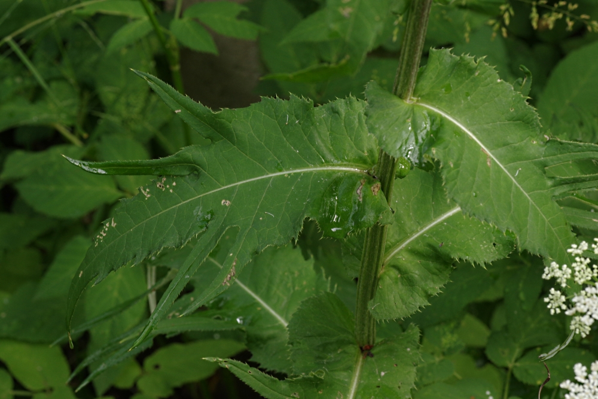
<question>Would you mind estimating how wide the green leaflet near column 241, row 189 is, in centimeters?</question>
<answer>9.5cm</answer>
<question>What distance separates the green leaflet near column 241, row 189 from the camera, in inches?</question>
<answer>12.1in</answer>
